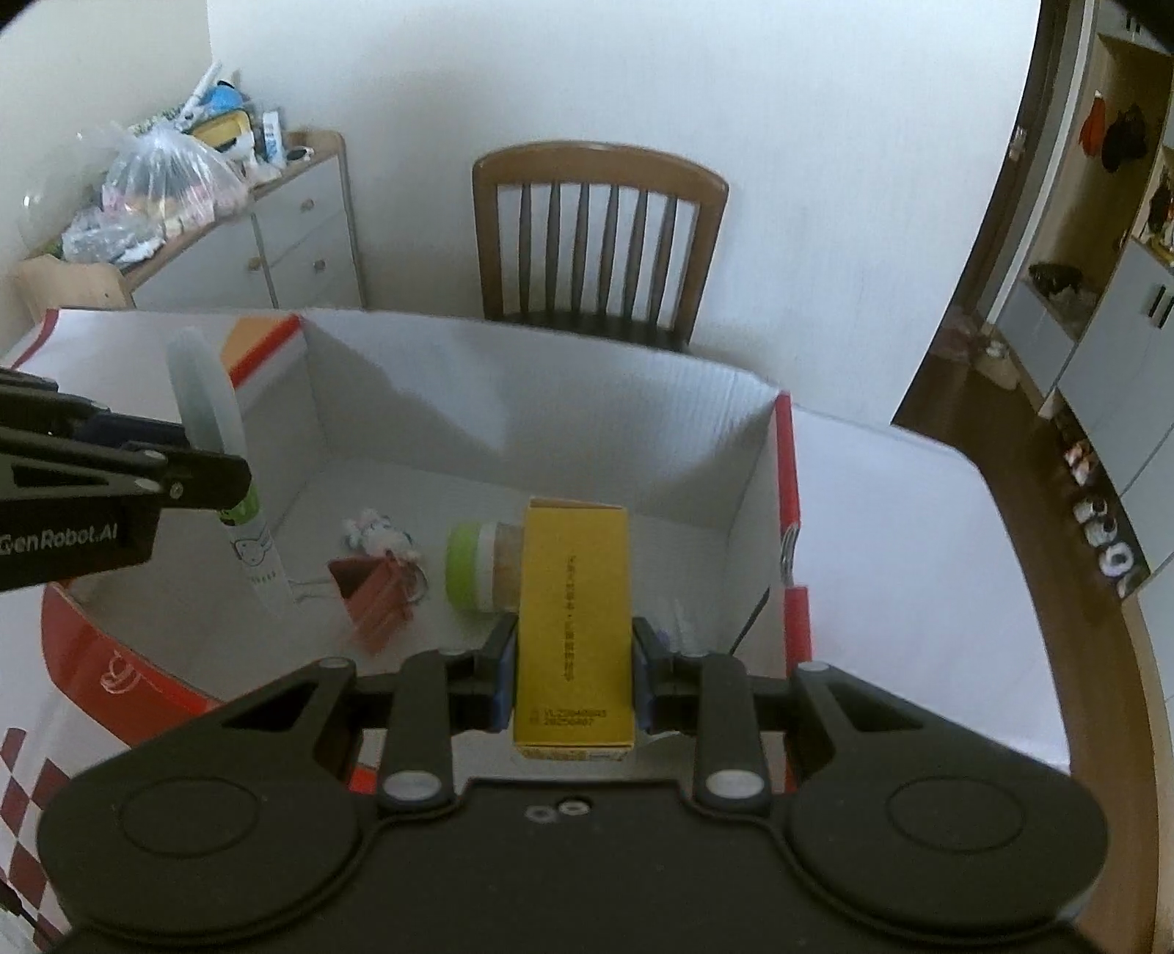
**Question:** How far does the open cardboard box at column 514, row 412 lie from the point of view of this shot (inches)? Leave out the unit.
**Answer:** 11.9

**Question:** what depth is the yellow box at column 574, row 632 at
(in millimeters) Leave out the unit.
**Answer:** 128

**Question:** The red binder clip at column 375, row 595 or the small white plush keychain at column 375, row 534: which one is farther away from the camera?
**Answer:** small white plush keychain

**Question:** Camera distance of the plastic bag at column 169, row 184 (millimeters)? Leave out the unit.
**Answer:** 545

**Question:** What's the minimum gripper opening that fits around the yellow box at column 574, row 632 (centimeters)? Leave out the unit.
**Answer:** 2.7

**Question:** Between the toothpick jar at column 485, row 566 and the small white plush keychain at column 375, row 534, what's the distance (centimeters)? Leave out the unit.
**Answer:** 8.0

